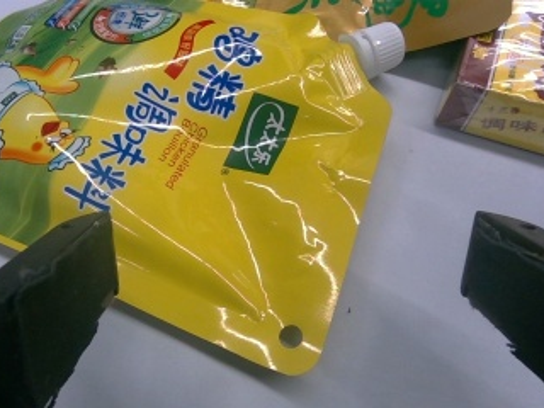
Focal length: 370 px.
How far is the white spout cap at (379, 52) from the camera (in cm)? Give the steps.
True size ≈ 2.0 cm
Opposite edges: (366, 27), (387, 68)
Size in the image = sqrt((387 - 366)^2 + (68 - 27)^2) = 46 px
Depth = focal length * true size / size in the image = 370 * 2.0 / 46 = 16.1 cm
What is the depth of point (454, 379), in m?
0.11
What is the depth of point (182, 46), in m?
0.16
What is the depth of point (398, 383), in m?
0.11
